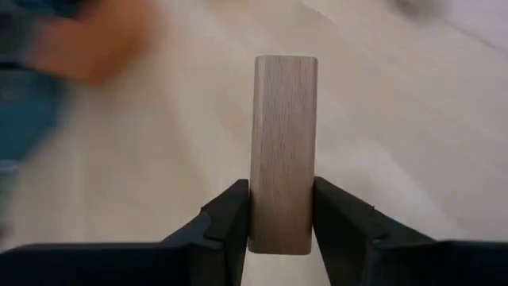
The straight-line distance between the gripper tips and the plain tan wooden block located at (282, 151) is 2 centimeters.
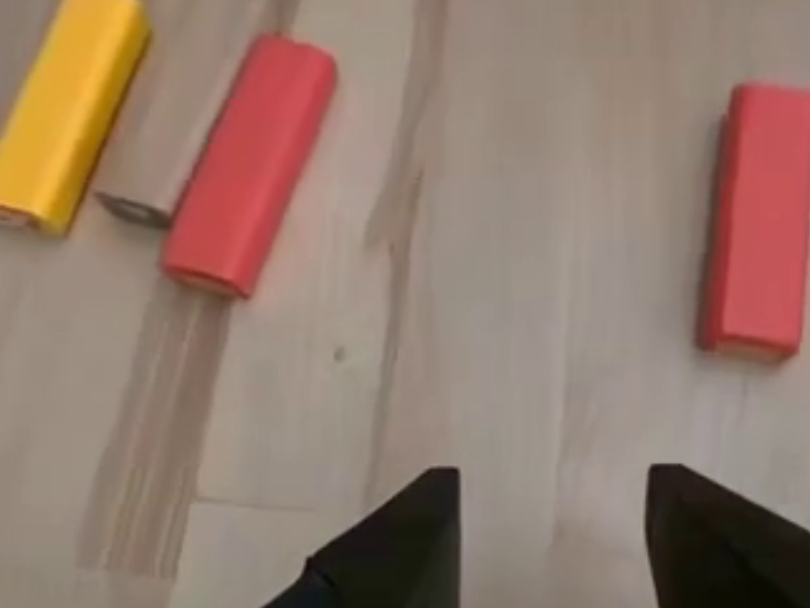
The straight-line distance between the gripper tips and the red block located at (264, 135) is 16 centimeters.
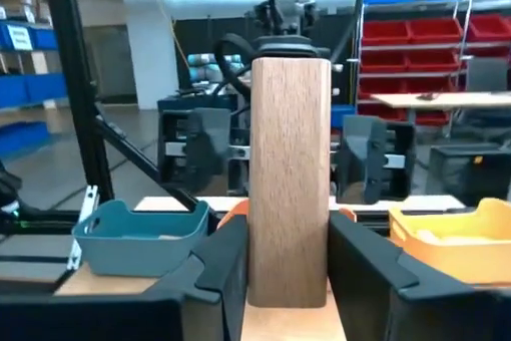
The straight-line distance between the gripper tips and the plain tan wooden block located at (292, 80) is 5 centimeters.
